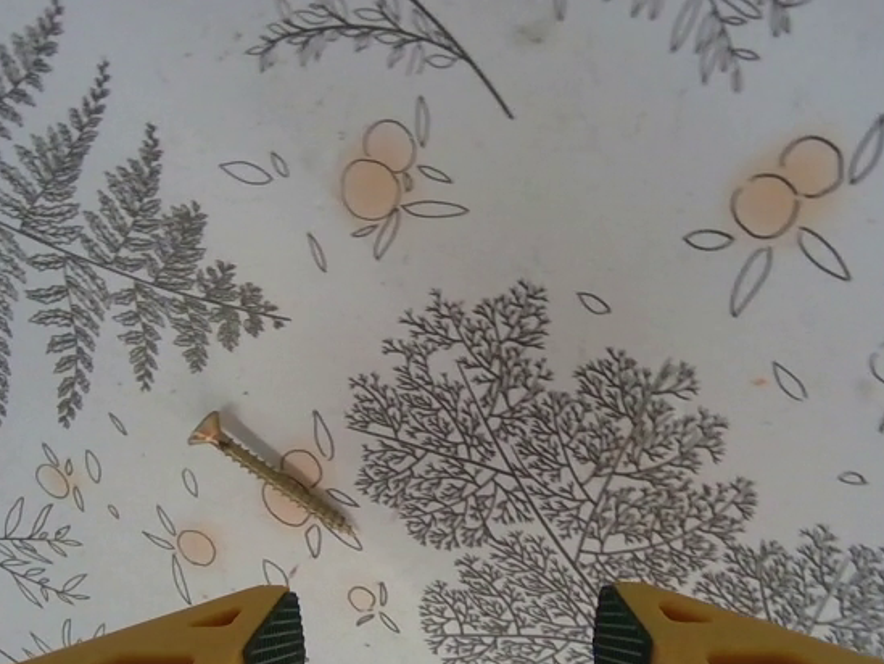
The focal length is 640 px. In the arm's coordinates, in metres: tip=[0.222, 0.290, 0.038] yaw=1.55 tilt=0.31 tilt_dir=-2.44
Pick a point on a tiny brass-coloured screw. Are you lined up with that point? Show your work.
Tiny brass-coloured screw: at (210, 432)
Spot straight below the gripper: (477, 540)
Gap right in the picture ≈ -0.050 m
Gap up in the picture ≈ 0.019 m
Picture right, in the arm's axes = (cos(yaw), sin(yaw)) = (cos(1.55), sin(1.55)) = (0.021, 1.000)
Picture up, in the arm's axes = (-sin(yaw), cos(yaw)) = (-1.000, 0.021)
Move = gap right × picture right + gap up × picture up = -0.050 × (0.021, 1.000) + 0.019 × (-1.000, 0.021) = (-0.020, -0.050) m
Target = tip + move = (0.222, 0.290) + (-0.020, -0.050) = (0.202, 0.240) m
Length of the move = √((-0.020)² + (-0.050)²) = 0.054 m
Lined up (within 0.02 m)? 0.054 ≥ 0.02, so no
